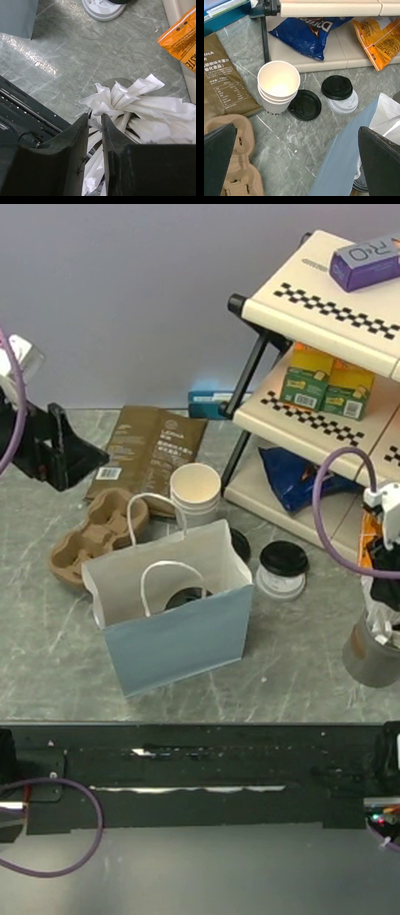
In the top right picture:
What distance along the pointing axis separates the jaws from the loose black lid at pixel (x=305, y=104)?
11.5 in

